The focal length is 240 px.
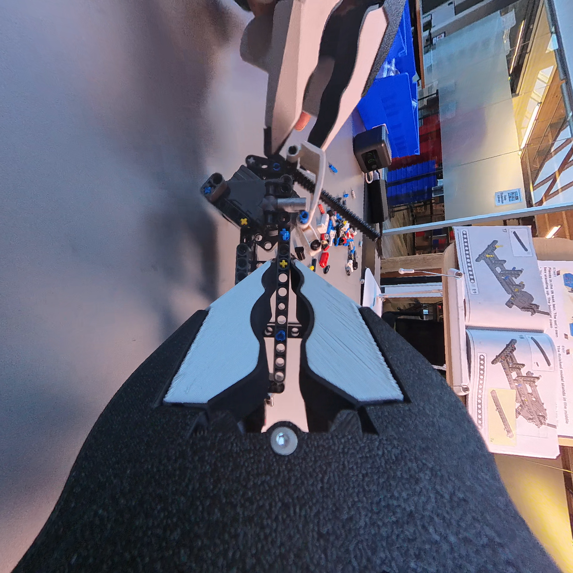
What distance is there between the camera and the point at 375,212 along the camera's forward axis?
58.9cm

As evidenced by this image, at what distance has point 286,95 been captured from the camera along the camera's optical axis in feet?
0.425

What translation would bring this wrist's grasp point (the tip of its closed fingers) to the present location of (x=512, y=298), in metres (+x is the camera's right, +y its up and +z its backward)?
(0.382, -0.035, -0.253)

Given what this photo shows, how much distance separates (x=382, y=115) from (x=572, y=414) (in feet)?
2.110

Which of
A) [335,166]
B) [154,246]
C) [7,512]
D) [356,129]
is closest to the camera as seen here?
[7,512]

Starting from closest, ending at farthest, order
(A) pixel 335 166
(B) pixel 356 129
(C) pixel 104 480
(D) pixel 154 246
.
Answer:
(C) pixel 104 480 → (D) pixel 154 246 → (A) pixel 335 166 → (B) pixel 356 129

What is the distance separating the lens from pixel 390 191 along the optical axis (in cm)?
468.0

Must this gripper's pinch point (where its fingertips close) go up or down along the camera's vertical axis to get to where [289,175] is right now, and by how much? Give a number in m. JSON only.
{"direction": "up", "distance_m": 0.049}

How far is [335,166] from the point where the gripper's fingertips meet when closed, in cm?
31.1

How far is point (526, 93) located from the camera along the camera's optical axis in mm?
3684

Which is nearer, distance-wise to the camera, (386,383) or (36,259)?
(386,383)

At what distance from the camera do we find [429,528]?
41 mm

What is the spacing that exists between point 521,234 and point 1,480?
652 mm

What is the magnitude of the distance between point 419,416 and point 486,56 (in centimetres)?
641.4

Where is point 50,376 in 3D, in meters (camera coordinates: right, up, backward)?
(-0.098, -0.037, -0.099)

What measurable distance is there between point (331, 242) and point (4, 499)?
0.345 meters

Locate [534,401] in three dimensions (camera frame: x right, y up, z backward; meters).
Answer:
(0.393, -0.182, -0.381)

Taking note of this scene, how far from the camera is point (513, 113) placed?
11.715ft

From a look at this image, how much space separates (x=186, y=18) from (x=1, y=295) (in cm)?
20.1

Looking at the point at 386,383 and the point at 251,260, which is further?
the point at 251,260

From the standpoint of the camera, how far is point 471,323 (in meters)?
0.411

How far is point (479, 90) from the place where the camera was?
3.908 metres

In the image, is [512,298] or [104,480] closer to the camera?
[104,480]

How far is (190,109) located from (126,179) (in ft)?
0.248

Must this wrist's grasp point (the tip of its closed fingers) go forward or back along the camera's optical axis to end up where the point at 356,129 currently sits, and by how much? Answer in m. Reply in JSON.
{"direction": "forward", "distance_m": 0.357}

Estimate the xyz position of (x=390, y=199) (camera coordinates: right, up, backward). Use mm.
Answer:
(2041, 1718, -4732)

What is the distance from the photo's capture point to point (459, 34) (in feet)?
14.178
